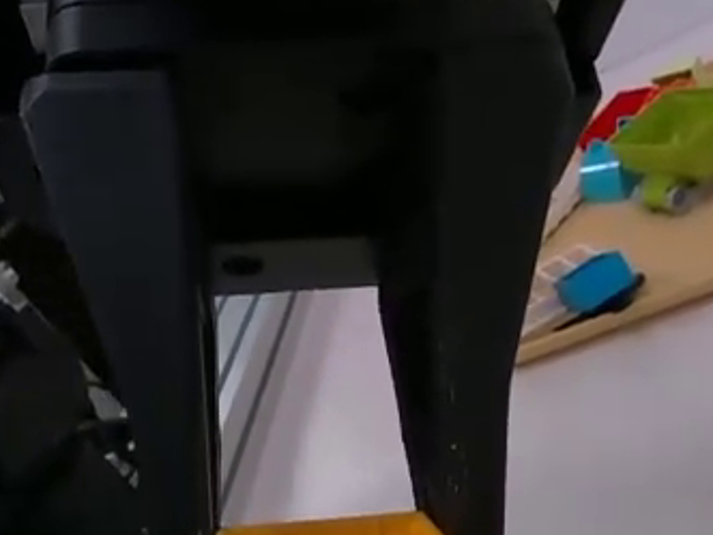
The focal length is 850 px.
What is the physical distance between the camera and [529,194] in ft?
0.382

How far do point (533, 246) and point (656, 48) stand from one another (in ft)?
2.294

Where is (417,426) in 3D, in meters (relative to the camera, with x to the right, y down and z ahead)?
(0.009, 0.024, 0.126)

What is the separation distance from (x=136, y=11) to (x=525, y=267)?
6.2 cm

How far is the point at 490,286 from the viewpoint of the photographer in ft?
0.376

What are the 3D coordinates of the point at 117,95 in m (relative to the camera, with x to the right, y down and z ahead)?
(-0.030, -0.022, 0.108)

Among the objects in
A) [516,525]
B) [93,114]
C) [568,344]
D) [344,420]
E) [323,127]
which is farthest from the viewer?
[344,420]

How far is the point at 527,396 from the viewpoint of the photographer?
0.463 m

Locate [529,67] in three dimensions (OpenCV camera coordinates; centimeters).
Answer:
(2.4, -2.7, 11.7)

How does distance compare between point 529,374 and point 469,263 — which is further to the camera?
point 529,374

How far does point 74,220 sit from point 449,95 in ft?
0.171

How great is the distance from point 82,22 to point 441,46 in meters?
0.048

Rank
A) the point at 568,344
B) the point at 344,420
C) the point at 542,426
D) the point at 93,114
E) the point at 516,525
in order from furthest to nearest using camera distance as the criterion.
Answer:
1. the point at 344,420
2. the point at 568,344
3. the point at 542,426
4. the point at 516,525
5. the point at 93,114

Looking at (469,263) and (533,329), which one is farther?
(533,329)

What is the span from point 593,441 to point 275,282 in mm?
287

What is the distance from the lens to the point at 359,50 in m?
0.119

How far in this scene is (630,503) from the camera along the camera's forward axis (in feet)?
1.194

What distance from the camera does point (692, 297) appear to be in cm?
45.0

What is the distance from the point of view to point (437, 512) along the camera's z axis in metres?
0.116

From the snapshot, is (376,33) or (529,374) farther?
(529,374)

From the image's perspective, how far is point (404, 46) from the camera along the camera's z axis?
11.8 cm

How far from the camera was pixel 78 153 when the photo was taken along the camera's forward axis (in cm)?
10.7

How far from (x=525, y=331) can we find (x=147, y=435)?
0.393m
